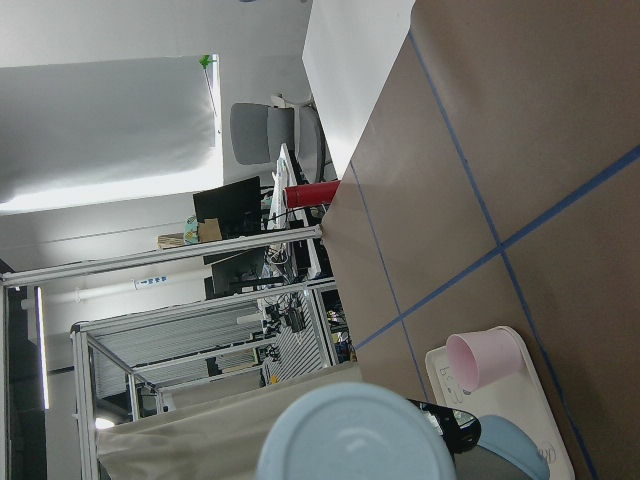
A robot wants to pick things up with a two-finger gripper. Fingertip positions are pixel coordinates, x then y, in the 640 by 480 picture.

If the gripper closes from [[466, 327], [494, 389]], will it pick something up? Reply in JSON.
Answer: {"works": true}

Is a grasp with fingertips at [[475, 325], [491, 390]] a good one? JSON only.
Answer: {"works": true}

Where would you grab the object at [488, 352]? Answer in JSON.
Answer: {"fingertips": [[468, 325], [492, 391]]}

